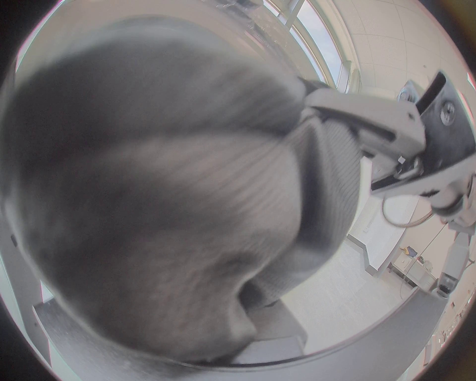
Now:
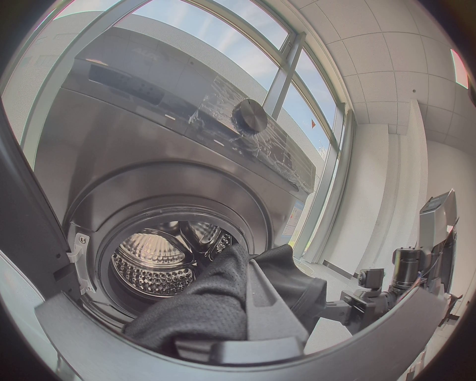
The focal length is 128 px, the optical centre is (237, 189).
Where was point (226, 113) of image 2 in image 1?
out of view
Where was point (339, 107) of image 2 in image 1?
[344, 64]
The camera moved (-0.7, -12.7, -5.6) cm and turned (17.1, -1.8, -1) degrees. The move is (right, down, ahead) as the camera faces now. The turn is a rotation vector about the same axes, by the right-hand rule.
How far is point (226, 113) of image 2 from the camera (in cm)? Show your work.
Same point in image 1: out of view, so can't triangulate
Depth by eye ≈ 17.2 cm
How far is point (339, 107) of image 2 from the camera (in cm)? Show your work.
Same point in image 1: (344, 64)
Lens distortion: too large to triangulate
Depth by eye ≈ 173.4 cm
